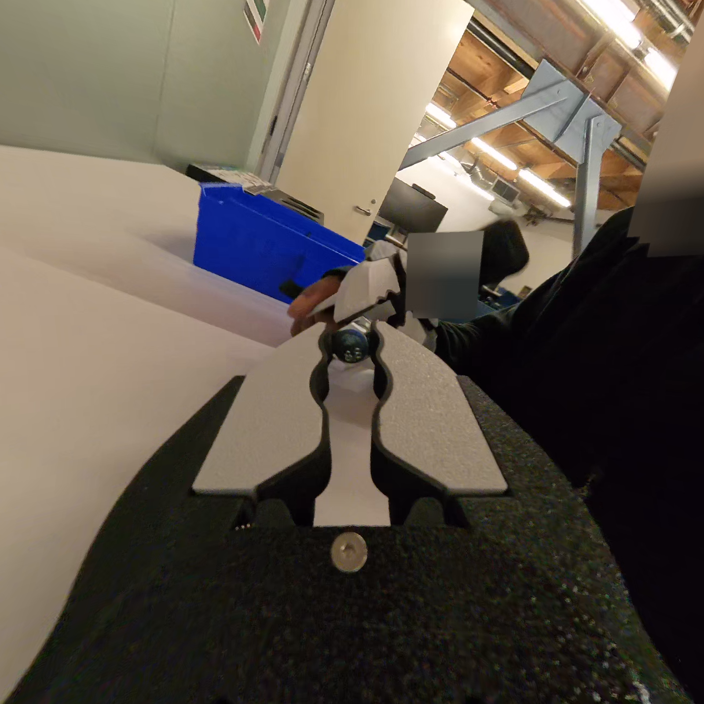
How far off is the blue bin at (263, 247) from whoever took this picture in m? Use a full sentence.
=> Looking through the camera, the blue bin at (263, 247) is about 0.389 m away.
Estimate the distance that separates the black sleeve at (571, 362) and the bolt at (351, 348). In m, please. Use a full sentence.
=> Between the black sleeve at (571, 362) and the bolt at (351, 348), the distance is 0.285 m.
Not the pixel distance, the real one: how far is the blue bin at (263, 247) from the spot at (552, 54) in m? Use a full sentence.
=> Measured point to point, the blue bin at (263, 247) and the spot at (552, 54) are 3.883 m apart.
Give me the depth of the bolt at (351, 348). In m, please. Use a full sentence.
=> The distance between the lens and the bolt at (351, 348) is 0.125 m.
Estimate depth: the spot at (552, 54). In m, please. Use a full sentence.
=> The camera's distance to the spot at (552, 54) comes out to 2.641 m.
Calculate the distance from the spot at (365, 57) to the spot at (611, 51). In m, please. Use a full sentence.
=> As the crow flies, the spot at (365, 57) to the spot at (611, 51) is 2.294 m.
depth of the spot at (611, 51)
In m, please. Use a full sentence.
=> The distance between the lens and the spot at (611, 51) is 2.624 m.
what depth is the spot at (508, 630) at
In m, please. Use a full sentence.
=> The spot at (508, 630) is at a depth of 0.042 m.
